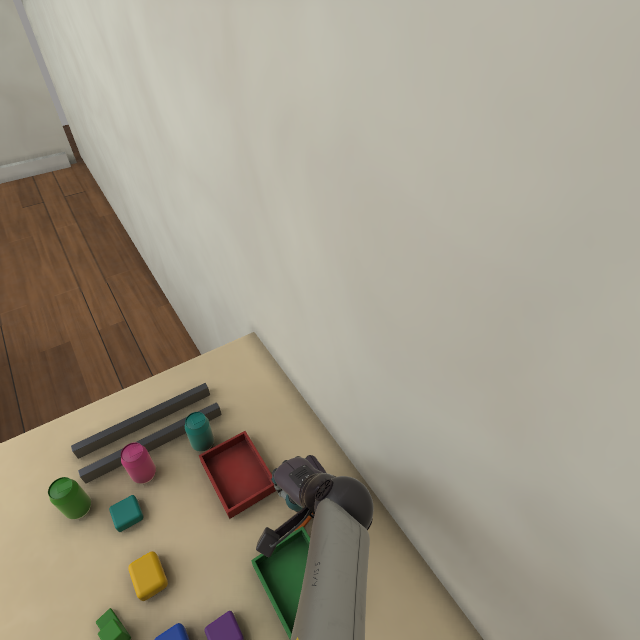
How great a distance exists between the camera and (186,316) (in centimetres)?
200.6

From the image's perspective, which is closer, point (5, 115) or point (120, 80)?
point (120, 80)

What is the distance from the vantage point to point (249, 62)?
60.5 cm

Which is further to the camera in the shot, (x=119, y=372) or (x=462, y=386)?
(x=119, y=372)

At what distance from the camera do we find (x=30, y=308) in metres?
2.266

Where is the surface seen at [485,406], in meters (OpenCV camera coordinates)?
(0.172, 0.090, 0.464)

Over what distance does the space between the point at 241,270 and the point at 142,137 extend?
0.654 metres

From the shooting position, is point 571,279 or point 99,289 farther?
point 99,289

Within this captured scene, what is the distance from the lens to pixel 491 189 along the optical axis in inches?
13.90

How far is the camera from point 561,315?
0.344m

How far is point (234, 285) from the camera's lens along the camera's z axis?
1113 millimetres

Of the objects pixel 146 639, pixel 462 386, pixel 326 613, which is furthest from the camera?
pixel 146 639

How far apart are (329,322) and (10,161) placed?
3.405m

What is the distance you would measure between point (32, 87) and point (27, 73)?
0.273 feet

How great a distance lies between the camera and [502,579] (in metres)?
0.570

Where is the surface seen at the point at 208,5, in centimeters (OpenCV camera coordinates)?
(-16.0, -45.2, 64.2)

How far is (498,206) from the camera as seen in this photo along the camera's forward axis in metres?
0.354

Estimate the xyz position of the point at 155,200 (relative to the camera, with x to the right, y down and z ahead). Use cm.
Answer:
(-57.4, -41.7, 155.8)

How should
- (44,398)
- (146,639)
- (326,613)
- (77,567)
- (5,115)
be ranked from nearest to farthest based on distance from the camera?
(326,613), (146,639), (77,567), (44,398), (5,115)

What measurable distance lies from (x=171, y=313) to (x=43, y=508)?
4.966ft

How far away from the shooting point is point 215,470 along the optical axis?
0.864 meters

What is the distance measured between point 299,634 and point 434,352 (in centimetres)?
30.4

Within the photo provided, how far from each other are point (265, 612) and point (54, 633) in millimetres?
321
